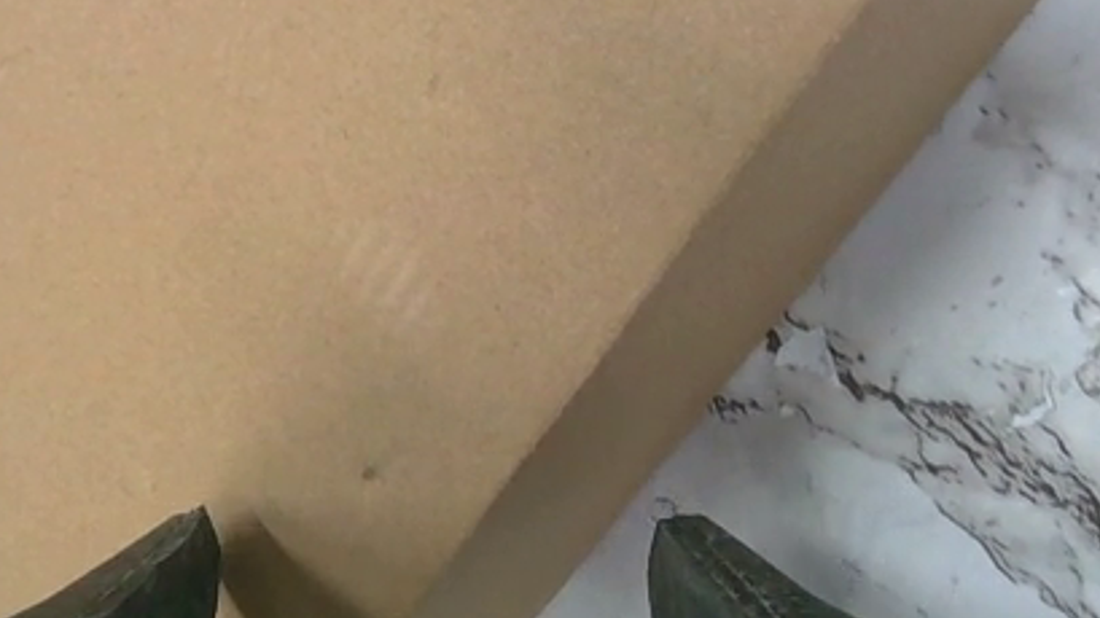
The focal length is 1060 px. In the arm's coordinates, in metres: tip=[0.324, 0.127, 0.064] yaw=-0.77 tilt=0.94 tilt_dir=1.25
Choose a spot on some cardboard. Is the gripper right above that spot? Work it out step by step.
Cardboard: at (324, 149)
Where the gripper would land: (432, 532)
Offset right in the image: about -0.008 m
Offset up in the image: about 0.051 m
Image right, in the arm's axes = (cos(yaw), sin(yaw)) = (cos(-0.77), sin(-0.77)) = (0.718, -0.696)
Image up, in the arm's axes = (-sin(yaw), cos(yaw)) = (0.696, 0.718)
Move = offset right * image right + offset up * image up = -0.008 * (0.718, -0.696) + 0.051 * (0.696, 0.718) = (0.030, 0.042) m
New position = tip + move = (0.324, 0.127) + (0.030, 0.042) = (0.354, 0.169) m
Distance to move = sqrt(0.030^2 + 0.042^2) = 0.052 m
Lined up (within 0.02 m)? 0.052 >= 0.02, so no
